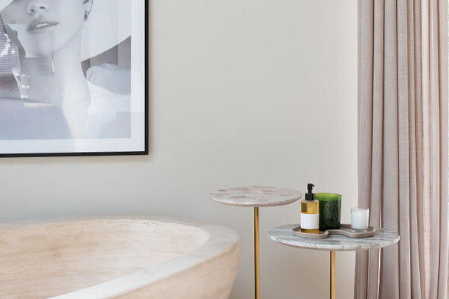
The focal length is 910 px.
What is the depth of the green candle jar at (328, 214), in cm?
299.4
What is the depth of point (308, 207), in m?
2.971
